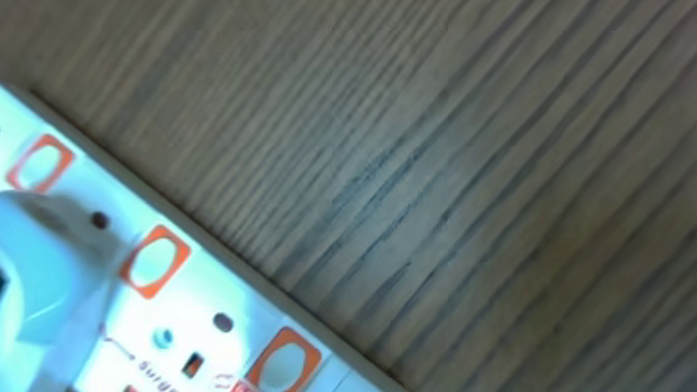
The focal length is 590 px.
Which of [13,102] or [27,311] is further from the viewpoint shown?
[13,102]

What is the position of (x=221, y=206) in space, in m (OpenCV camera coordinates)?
(-0.046, 0.004, 0.210)

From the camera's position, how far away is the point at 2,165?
0.659ft

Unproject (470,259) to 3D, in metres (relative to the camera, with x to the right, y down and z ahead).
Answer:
(0.039, 0.021, 0.191)

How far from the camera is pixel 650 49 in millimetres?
185

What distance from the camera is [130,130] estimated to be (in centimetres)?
21.9

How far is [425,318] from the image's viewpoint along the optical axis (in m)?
0.193

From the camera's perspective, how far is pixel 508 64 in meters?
0.193

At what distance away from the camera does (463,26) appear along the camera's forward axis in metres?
0.197

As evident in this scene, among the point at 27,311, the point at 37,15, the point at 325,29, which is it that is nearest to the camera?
the point at 27,311

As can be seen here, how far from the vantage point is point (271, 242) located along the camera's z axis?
205 millimetres

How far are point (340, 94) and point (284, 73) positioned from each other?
2.2 cm

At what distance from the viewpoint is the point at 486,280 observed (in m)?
0.190

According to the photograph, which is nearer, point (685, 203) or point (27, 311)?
point (27, 311)

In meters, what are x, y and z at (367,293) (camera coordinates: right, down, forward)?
(0.006, 0.033, 0.197)

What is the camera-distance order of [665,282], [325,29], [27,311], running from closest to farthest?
[27,311], [665,282], [325,29]

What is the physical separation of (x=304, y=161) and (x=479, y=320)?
0.261 feet

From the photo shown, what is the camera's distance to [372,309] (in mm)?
196

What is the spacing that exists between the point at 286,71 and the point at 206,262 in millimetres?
72

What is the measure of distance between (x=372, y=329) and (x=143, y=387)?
0.078 m

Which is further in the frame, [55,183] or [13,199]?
[55,183]

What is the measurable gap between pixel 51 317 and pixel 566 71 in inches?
6.79
